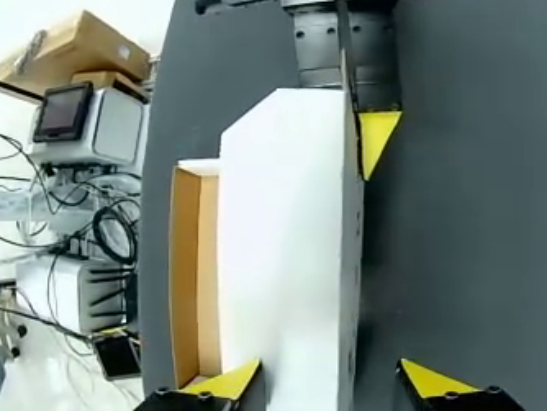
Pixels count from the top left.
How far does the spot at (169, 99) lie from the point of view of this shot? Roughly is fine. I'd say 0.33 m.
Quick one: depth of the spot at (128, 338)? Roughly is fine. Roughly 1.15 m.
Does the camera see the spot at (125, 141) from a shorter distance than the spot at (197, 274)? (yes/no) no
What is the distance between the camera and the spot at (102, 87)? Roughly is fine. The spot at (102, 87) sits about 0.98 m away.
